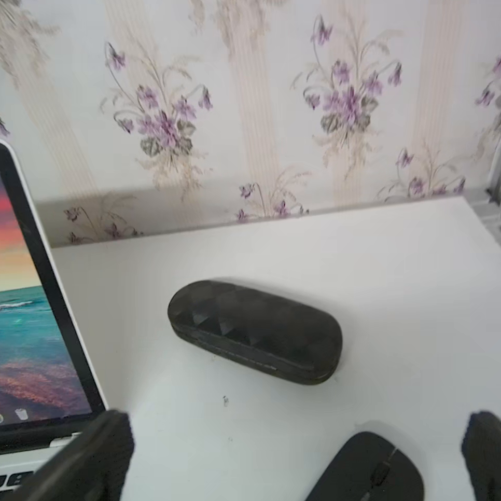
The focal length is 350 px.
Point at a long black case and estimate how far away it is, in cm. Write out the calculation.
Position in the image: (256, 330)
Opposite edges: (170, 301), (340, 356)
Size in pixels = √((340 - 170)² + (356 - 301)²) = 179 px
True size ≈ 15.4 cm
Depth = focal length · true size / size in pixels = 350 · 15.4 / 179 = 30.1 cm
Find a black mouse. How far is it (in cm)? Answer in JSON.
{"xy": [361, 486], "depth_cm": 21.4}
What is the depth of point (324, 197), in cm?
48.3
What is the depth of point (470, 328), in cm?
30.9
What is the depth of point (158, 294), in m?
0.36
